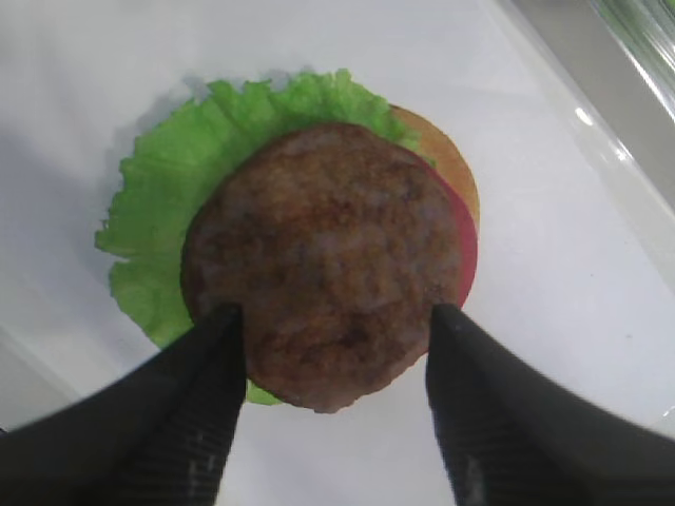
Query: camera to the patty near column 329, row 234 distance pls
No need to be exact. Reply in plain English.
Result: Roughly 6 inches.
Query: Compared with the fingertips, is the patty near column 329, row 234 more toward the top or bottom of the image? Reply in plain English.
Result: The patty near column 329, row 234 is closer to the top edge than the fingertips.
